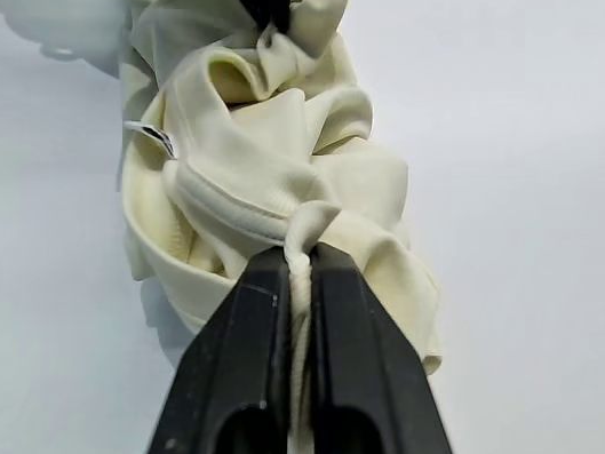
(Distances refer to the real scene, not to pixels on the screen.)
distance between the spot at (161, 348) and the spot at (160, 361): 0.005m
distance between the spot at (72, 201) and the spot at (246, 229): 0.108m
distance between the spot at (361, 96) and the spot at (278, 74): 0.039m
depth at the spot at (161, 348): 0.143m
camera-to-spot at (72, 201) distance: 0.161m
